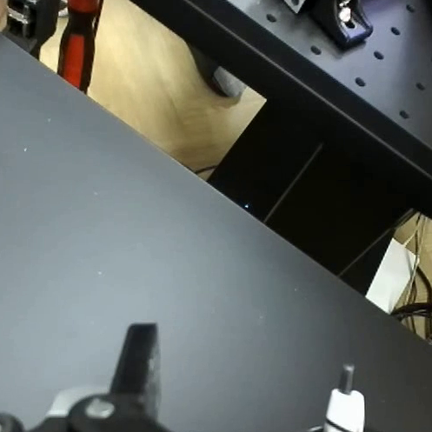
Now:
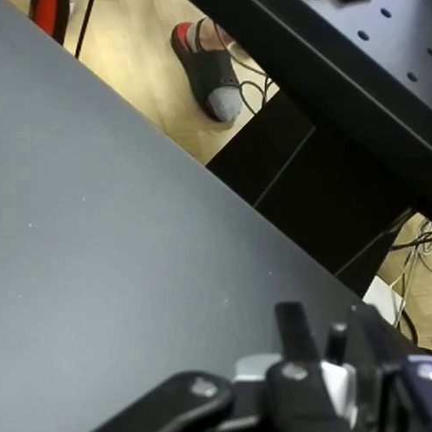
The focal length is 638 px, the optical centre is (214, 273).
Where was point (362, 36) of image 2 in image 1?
[359, 82]
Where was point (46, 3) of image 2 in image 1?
[74, 48]
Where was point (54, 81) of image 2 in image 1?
[102, 141]
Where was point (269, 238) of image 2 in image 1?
[292, 258]
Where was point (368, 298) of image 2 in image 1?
[382, 259]
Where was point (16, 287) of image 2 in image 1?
[96, 325]
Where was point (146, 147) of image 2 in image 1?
[183, 190]
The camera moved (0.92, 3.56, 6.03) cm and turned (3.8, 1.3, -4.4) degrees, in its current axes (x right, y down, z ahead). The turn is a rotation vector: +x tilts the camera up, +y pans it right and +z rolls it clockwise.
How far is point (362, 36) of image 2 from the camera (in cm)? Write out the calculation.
Same point in image 1: (359, 82)
Lens distortion: small
With the camera's turn undone = (359, 82) rotated by (-3.8, -1.3, 4.4) degrees = (354, 139)
Parallax in y = 139 − 36 = 103 px
Pixels from centre = 139 − 273 = -134 px
Depth = (focal length × move down − pixels from centre × move ahead) / parallax = (638 × 3.56 − (-134) × 6.03) / 103 = (2271.28 − (-808.02)) / 103 = 3079.3 / 103 = 29.9 cm
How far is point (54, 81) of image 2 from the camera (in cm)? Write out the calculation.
Same point in image 1: (102, 141)
Lens distortion: small
With the camera's turn undone = (102, 141) rotated by (-3.8, -1.3, 4.4) degrees = (97, 175)
Parallax in y = 175 − 81 = 94 px
Pixels from centre = 175 − 273 = -98 px
Depth = (focal length × move down − pixels from centre × move ahead) / parallax = (638 × 3.56 − (-98) × 6.03) / 94 = (2271.28 − (-590.94)) / 94 = 2862.22 / 94 = 30.4 cm
